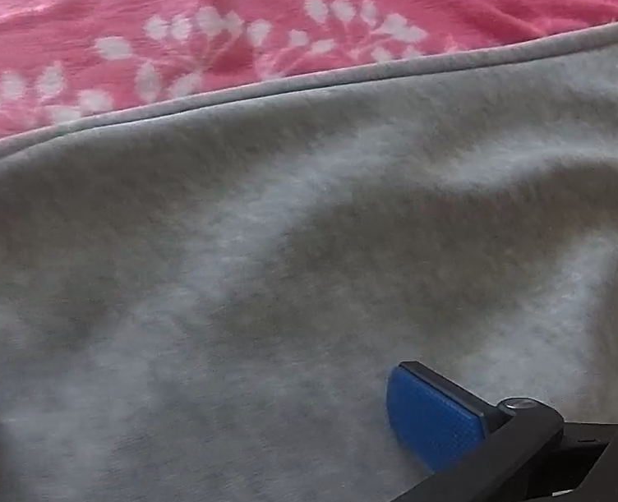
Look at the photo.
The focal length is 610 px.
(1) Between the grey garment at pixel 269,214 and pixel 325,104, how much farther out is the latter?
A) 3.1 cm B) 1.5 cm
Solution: A) 3.1 cm
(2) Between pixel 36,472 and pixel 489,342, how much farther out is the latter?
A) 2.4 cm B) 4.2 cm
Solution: B) 4.2 cm
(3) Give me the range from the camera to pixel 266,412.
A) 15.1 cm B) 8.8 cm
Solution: A) 15.1 cm
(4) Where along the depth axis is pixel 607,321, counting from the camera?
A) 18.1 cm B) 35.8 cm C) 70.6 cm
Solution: A) 18.1 cm
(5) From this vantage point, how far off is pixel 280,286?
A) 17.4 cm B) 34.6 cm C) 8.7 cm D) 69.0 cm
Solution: A) 17.4 cm
